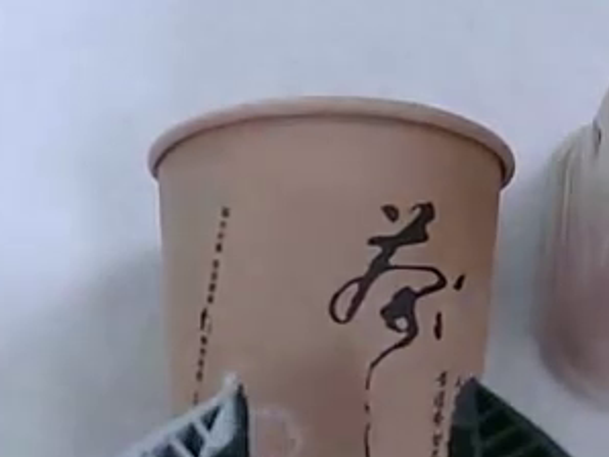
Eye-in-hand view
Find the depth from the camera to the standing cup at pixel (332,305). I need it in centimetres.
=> 13.9 centimetres
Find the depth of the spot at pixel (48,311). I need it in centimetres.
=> 22.5 centimetres
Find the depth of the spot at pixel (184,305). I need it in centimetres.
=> 14.9 centimetres
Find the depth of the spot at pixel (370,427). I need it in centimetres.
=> 13.6 centimetres
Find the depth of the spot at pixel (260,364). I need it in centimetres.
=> 13.9 centimetres
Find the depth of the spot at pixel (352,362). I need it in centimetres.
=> 13.8 centimetres
